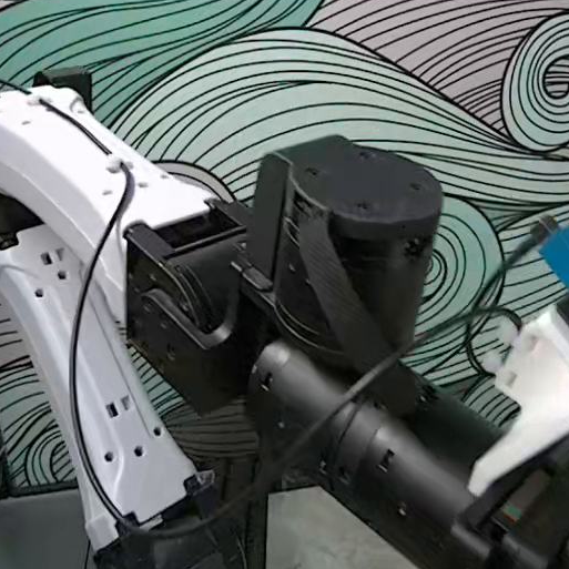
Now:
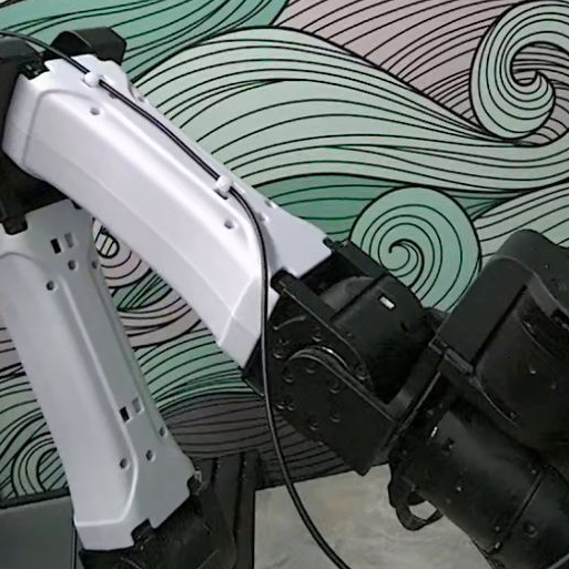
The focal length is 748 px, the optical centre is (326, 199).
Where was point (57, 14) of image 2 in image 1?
[89, 7]
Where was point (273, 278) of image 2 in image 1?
moved
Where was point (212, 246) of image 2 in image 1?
moved
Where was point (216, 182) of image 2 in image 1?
moved
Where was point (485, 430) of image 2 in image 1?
moved
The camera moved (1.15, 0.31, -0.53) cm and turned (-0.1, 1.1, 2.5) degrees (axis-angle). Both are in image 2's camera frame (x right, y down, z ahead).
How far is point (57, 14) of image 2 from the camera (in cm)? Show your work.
Same point in image 1: (89, 7)
Lens distortion: small, but non-square pixels can throw off triangulation
Depth by eye: about 70.4 cm
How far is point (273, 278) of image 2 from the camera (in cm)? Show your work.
Same point in image 1: it moved, so can't triangulate
Depth by eye: about 33.8 cm
